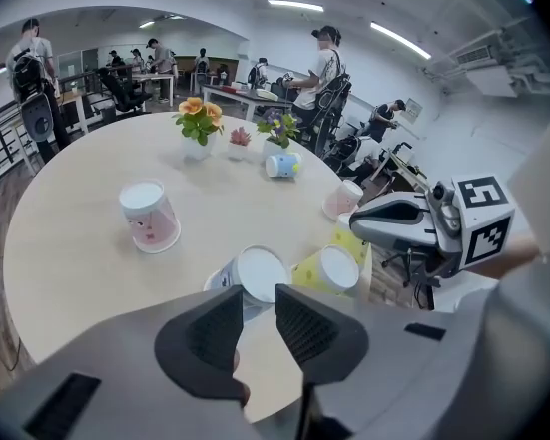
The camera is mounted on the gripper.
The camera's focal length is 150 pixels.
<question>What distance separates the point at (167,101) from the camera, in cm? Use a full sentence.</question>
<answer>The z-distance from the camera to the point at (167,101) is 250.4 cm.</answer>
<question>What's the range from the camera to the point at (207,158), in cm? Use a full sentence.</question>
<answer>The camera sees the point at (207,158) at a depth of 35.1 cm.</answer>
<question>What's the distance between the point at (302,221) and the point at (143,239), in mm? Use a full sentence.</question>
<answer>Measured point to point, the point at (302,221) and the point at (143,239) are 278 mm apart.</answer>
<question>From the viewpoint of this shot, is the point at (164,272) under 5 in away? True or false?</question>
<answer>false</answer>
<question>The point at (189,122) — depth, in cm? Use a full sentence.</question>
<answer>In camera coordinates, the point at (189,122) has a depth of 24.3 cm.</answer>
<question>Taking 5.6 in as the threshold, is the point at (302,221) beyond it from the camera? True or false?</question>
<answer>true</answer>
